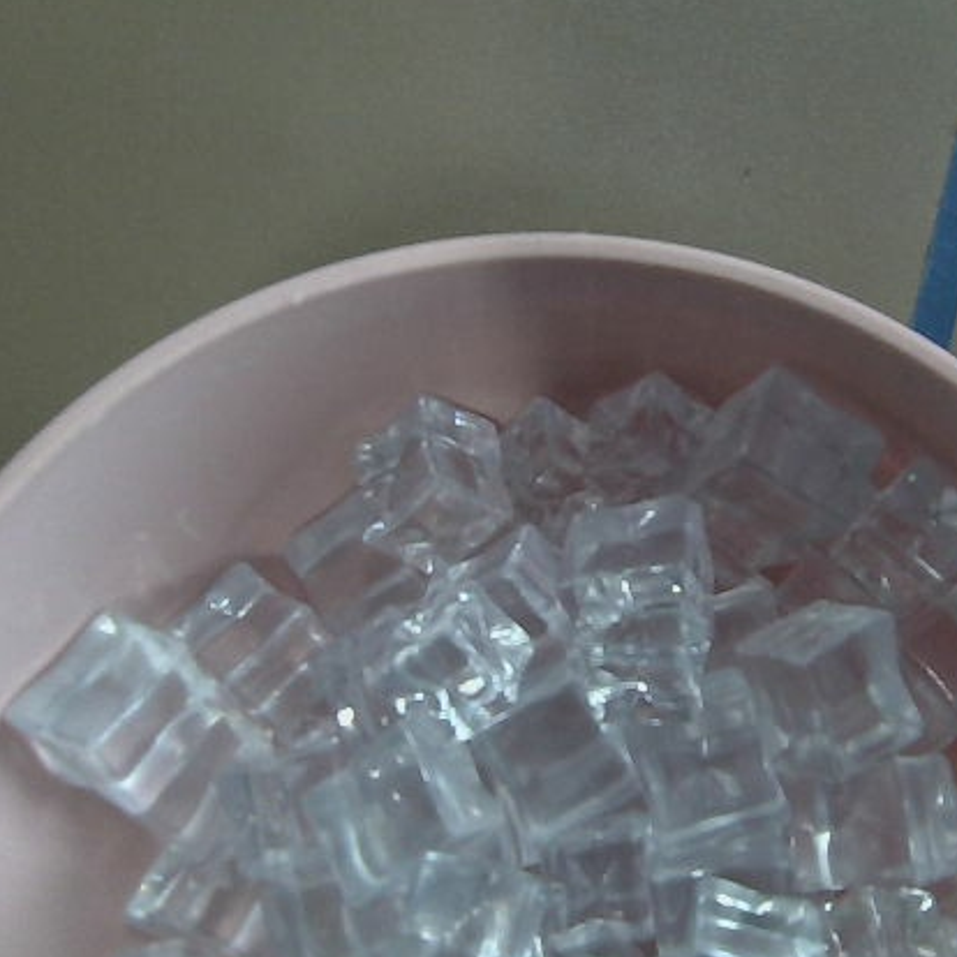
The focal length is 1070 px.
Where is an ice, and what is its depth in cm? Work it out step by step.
Pixel: (824, 664)
Endpoints: (803, 607), (861, 766)
Apparent size = sqrt((861 - 803)^2 + (766 - 607)^2) = 169 px
True size: about 2.9 cm
Distance from the camera = focal length * true size / apparent size = 1070 * 2.9 / 169 = 18.4 cm
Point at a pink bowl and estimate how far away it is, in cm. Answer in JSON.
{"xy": [209, 444], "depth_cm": 17.0}
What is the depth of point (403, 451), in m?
0.199
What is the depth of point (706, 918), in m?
0.179
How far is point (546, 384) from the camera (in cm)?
19.6
